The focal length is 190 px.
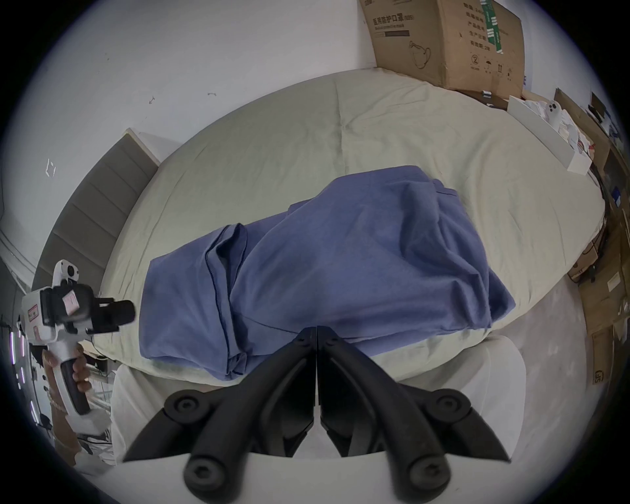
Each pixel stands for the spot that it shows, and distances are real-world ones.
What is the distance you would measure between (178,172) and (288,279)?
0.665 m

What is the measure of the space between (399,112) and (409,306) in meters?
0.391

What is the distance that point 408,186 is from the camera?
6.17 inches

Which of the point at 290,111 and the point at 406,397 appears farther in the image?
the point at 290,111

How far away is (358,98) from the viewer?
14.89 inches

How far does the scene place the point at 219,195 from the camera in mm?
313

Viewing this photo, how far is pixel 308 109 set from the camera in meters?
0.412

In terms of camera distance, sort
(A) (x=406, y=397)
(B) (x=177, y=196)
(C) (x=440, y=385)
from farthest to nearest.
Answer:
1. (B) (x=177, y=196)
2. (C) (x=440, y=385)
3. (A) (x=406, y=397)

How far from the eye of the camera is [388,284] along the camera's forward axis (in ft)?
0.441

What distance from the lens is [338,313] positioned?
13.5cm

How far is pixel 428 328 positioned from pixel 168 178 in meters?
0.856

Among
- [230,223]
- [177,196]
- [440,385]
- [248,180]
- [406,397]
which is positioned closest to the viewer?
[406,397]

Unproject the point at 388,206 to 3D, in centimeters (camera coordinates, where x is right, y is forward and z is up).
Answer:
(6.9, 16.3, 4.3)

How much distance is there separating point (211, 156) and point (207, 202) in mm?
246

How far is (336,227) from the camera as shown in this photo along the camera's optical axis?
16.9 cm

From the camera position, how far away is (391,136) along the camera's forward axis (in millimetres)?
256

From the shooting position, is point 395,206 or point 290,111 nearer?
point 395,206

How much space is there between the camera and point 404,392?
4.9 cm

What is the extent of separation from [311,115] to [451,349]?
0.507 meters

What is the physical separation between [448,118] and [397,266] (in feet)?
1.228

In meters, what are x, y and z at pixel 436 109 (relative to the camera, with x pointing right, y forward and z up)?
(0.274, 0.278, 0.323)

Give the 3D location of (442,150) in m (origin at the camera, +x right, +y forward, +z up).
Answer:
(0.195, 0.212, 0.155)
